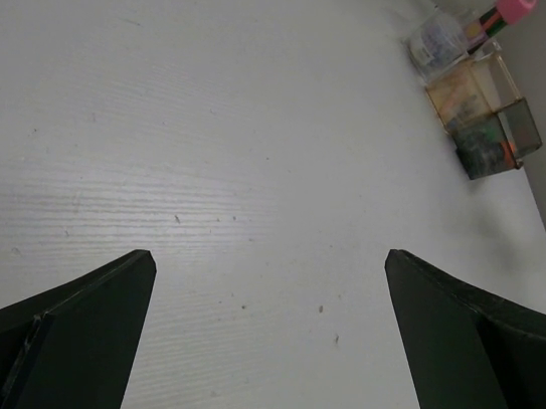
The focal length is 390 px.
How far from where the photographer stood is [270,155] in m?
0.320

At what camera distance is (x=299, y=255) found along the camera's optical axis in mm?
302

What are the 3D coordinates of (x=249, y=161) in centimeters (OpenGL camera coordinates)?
(-1.8, 3.3, -30.4)

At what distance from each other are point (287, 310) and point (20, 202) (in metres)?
0.176

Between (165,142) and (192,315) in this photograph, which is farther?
(165,142)

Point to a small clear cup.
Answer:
[437,40]

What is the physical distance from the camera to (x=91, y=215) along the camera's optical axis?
220mm

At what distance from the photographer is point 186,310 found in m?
0.234

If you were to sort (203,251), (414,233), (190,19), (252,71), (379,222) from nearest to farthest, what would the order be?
(203,251)
(190,19)
(252,71)
(379,222)
(414,233)

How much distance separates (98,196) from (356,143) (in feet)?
0.851

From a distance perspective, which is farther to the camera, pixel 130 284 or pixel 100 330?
pixel 130 284

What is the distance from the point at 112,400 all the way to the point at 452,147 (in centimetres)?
53.5

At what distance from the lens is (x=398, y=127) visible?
0.463m

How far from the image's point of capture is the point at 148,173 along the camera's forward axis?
0.818ft

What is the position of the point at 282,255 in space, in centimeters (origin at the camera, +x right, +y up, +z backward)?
(0.7, -3.8, -29.3)

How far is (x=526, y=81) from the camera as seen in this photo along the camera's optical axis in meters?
0.757

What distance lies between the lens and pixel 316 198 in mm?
336

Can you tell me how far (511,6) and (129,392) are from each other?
637 millimetres
